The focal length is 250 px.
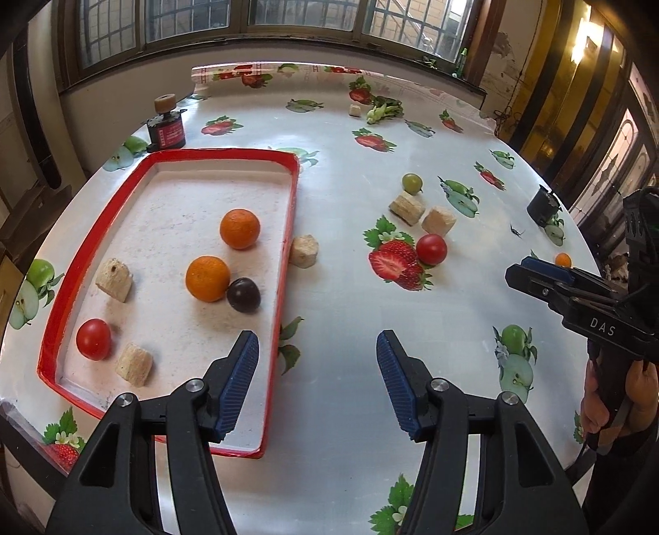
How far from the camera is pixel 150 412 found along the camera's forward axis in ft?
0.205

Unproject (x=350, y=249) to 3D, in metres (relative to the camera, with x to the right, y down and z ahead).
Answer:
(0.033, -0.019, 0.241)

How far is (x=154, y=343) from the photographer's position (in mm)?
162

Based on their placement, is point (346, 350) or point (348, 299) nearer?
point (346, 350)

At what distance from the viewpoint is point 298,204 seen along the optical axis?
27.0 cm

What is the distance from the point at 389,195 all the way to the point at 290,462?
300 mm

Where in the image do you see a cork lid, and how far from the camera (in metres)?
[164,104], 0.257 metres

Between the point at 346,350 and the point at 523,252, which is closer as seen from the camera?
the point at 346,350

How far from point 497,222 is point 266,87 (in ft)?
1.875

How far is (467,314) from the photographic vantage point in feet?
0.707

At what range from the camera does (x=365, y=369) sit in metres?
0.177

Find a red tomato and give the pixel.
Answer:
[94,338]

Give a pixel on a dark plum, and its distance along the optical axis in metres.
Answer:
(244,294), 0.173 metres

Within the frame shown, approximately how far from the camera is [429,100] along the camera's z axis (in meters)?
0.530

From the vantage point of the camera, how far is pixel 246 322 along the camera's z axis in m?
0.185

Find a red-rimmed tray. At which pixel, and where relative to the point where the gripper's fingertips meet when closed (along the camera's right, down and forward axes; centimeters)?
[267, 192], offset (-5.4, -12.2, 14.3)

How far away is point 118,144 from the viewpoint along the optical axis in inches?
47.95

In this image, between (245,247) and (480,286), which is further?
(480,286)

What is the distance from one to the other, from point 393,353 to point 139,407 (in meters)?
0.098

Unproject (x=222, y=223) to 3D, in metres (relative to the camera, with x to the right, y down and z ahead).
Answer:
(-0.080, -0.040, 0.204)

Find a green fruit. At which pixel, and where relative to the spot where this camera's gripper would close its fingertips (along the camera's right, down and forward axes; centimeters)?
(412,182), offset (12.4, -14.7, 16.5)

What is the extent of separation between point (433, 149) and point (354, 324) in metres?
0.412
